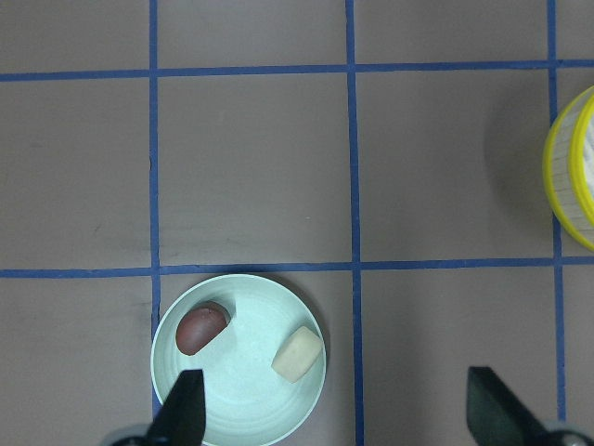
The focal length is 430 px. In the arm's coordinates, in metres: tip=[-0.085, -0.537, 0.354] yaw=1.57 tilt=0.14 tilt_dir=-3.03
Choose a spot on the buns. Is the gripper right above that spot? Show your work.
Buns: pixel (201, 327)
Spot straight below the gripper: (315, 283)
Gap right in the image ≈ -0.127 m
Gap up in the image ≈ -0.043 m
Image right, in the arm's axes = (cos(yaw), sin(yaw)) = (cos(1.57), sin(1.57)) = (0.001, 1.000)
Image up, in the arm's axes = (-sin(yaw), cos(yaw)) = (-1.000, 0.001)
Move = gap right · image right + gap up · image up = -0.127 · (0.001, 1.000) + (-0.043) · (-1.000, 0.001) = (0.043, -0.127) m
Target = tip + move = (-0.085, -0.537) + (0.043, -0.127) = (-0.042, -0.664) m
Distance to move = √(0.043² + (-0.127)²) = 0.134 m
Lined up (within 0.02 m)? 0.134 ≥ 0.02, so no
